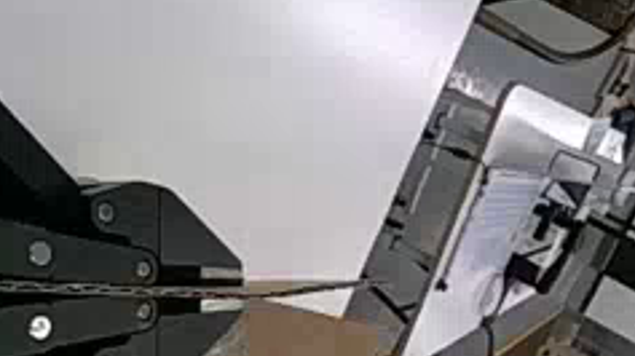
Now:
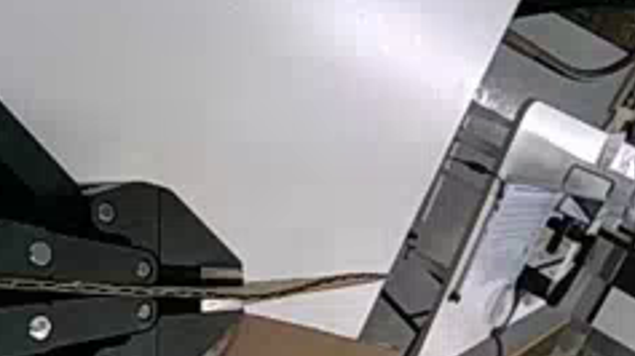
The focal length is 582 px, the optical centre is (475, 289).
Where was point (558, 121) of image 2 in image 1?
[542, 106]
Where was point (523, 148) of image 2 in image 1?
[507, 133]
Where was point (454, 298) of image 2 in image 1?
[441, 286]
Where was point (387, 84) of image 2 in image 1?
[354, 58]
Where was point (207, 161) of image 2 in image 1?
[162, 138]
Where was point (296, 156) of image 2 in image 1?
[260, 134]
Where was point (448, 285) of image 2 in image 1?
[435, 273]
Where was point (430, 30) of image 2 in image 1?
[397, 2]
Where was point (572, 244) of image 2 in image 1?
[559, 231]
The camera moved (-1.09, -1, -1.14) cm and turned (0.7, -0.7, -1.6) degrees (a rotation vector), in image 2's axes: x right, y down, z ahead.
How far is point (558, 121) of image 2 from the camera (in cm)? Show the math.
In image 1: (542, 106)
Lens distortion: small
With the camera's turn undone = (542, 106) rotated by (-0.7, 0.7, 1.6) degrees = (554, 116)
Parallax in y = 116 − 121 = -5 px, too small to triangulate
Depth by eye ≈ 112.9 cm
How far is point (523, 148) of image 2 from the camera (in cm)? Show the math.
In image 1: (507, 133)
Lens distortion: small
With the camera's turn undone = (507, 133) rotated by (-0.7, 0.7, 1.6) degrees = (518, 142)
Parallax in y = 142 − 148 = -6 px, too small to triangulate
Depth by eye ≈ 104.3 cm
